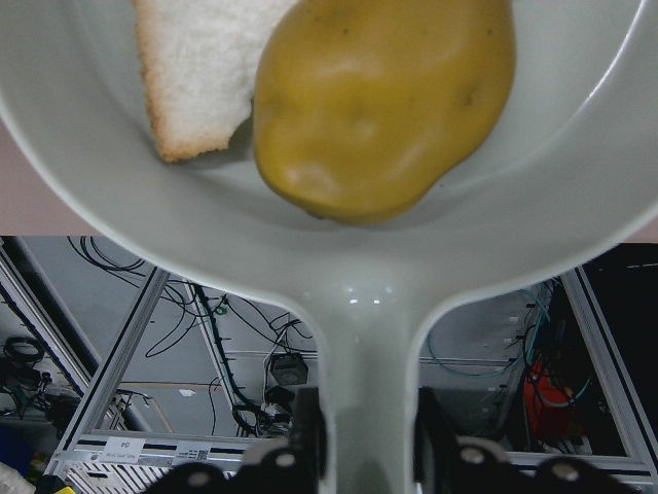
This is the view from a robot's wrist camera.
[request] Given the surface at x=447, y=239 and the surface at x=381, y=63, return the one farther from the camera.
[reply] The surface at x=447, y=239 is farther.
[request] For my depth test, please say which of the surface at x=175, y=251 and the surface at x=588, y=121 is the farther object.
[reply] The surface at x=588, y=121 lies farther out.
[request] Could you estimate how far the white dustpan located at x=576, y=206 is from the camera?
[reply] About 15.7 cm.
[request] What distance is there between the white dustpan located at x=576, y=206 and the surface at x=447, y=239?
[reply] It's about 4.2 cm.
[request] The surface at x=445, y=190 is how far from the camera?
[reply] Roughly 18.4 cm.
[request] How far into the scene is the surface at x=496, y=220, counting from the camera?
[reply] About 16.9 cm from the camera.
